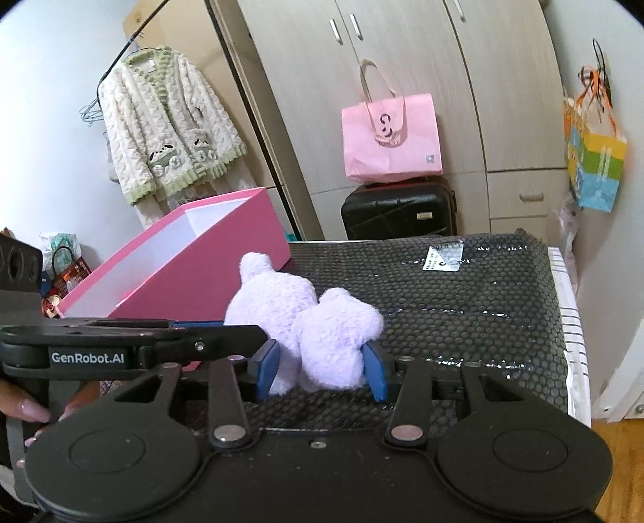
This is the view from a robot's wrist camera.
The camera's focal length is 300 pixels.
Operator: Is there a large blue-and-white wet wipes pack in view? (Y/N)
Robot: N
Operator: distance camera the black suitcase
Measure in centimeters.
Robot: 86.7 centimeters
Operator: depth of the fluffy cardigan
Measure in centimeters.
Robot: 95.6 centimeters
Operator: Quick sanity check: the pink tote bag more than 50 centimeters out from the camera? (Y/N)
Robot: Y
